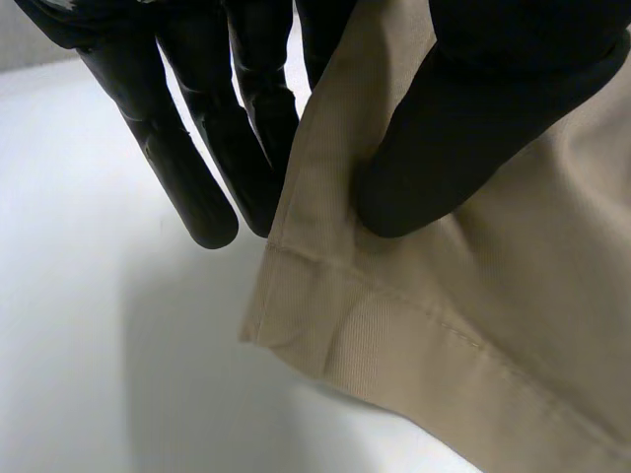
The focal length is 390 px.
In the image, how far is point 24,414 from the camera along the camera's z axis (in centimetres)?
12.9

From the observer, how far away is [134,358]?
0.465ft

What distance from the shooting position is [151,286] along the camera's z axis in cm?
16.9

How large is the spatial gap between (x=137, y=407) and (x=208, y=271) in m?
0.062

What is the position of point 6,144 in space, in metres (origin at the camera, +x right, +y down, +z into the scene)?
(-0.262, -0.081, 0.324)

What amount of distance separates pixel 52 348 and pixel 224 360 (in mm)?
70

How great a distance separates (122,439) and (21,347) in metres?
0.066

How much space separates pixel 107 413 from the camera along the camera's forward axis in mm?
127

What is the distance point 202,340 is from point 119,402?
0.108 ft

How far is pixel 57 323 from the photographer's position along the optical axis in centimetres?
15.8

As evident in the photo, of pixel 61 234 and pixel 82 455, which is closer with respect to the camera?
pixel 82 455

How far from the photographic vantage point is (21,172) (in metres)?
0.277

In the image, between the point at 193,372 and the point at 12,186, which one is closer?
the point at 193,372

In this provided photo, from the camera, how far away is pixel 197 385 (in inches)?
5.17

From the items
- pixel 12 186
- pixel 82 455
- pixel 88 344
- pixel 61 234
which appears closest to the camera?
pixel 82 455

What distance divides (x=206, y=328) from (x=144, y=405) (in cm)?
3.3

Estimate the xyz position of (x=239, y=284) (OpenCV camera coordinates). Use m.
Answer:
(-0.033, 0.019, 0.165)

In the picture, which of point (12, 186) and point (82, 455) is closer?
point (82, 455)

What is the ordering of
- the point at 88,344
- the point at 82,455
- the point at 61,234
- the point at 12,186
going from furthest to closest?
the point at 12,186
the point at 61,234
the point at 88,344
the point at 82,455

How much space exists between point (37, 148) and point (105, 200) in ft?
0.448

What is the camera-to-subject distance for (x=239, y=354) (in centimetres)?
13.9

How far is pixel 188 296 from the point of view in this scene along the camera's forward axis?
6.39 inches

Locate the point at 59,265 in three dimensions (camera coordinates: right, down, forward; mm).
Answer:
(-126, 13, 188)
